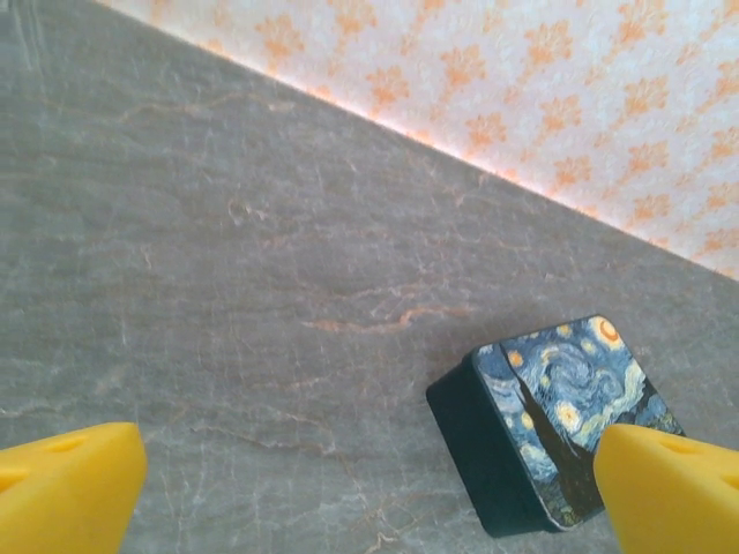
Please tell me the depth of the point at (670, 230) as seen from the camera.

I'd say 697 millimeters.

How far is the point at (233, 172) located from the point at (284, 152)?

Around 67 millimeters.

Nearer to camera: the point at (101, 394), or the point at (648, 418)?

Looks like the point at (101, 394).

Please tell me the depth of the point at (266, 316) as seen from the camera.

The depth is 367 millimeters.

